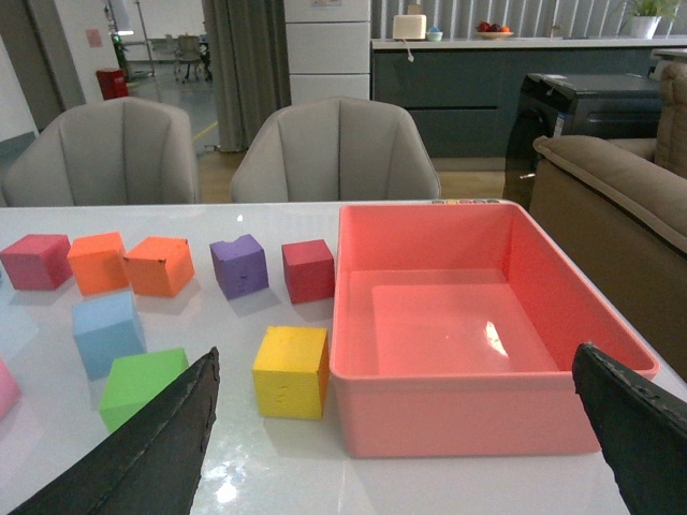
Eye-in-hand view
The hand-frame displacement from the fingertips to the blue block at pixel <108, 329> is 248mm to the left, 206mm down and 263mm forward.
